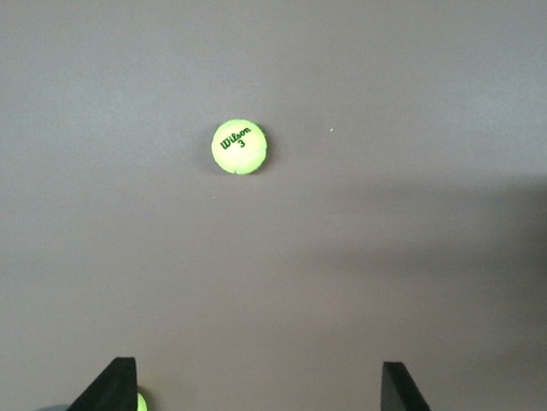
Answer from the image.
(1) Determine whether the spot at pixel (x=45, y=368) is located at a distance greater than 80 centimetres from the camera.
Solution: no
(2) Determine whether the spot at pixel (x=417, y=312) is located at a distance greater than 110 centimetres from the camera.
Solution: no
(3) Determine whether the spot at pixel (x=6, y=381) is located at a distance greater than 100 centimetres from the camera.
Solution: no
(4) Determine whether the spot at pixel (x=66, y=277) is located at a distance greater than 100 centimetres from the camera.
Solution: no
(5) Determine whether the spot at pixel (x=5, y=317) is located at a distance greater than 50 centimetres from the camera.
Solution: yes
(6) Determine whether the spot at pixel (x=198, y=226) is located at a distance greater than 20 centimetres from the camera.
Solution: yes
